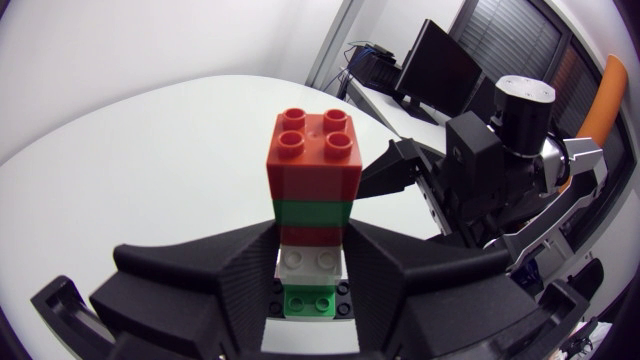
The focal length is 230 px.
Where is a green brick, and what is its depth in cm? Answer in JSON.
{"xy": [323, 214], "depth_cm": 9.1}
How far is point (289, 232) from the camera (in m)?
0.101
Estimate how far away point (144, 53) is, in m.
0.418
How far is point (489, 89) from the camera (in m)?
1.178
